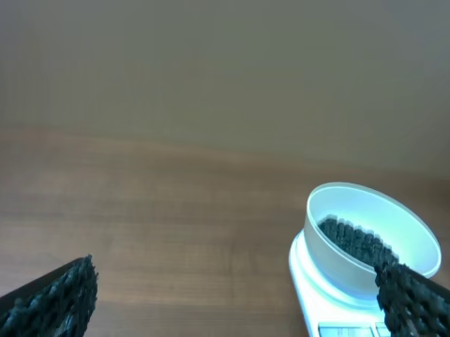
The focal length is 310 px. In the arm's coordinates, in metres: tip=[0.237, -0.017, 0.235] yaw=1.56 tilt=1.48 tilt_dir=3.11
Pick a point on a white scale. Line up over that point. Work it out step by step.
White scale: at (340, 316)
Where the gripper would land: below the picture
Error right in the picture ~ 0.156 m
Error up in the picture ~ 0.146 m
Picture right, in the arm's axes = (cos(yaw), sin(yaw)) = (cos(1.56), sin(1.56)) = (0.011, 1.000)
Picture up, in the arm's axes = (-sin(yaw), cos(yaw)) = (-1.000, 0.011)
Move = error right * picture right + error up * picture up = 0.156 * (0.011, 1.000) + 0.146 * (-1.000, 0.011) = (-0.144, 0.158) m
New position = tip + move = (0.237, -0.017) + (-0.144, 0.158) = (0.093, 0.141) m
Distance to move = sqrt((-0.144)**2 + 0.158**2) = 0.214 m
Lined up before moving (within 0.02 m)? 0.214 >= 0.02, so no
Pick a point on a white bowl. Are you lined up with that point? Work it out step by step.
White bowl: at (347, 200)
Where the gripper would land: below the picture
Error right in the picture ~ 0.187 m
Error up in the picture ~ 0.298 m
Picture right, in the arm's axes = (cos(yaw), sin(yaw)) = (cos(1.56), sin(1.56)) = (0.011, 1.000)
Picture up, in the arm's axes = (-sin(yaw), cos(yaw)) = (-1.000, 0.011)
Move = error right * picture right + error up * picture up = 0.187 * (0.011, 1.000) + 0.298 * (-1.000, 0.011) = (-0.296, 0.190) m
New position = tip + move = (0.237, -0.017) + (-0.296, 0.190) = (-0.059, 0.173) m
Distance to move = sqrt((-0.296)**2 + 0.190**2) = 0.352 m
Lined up (within 0.02 m)? 0.352 >= 0.02, so no
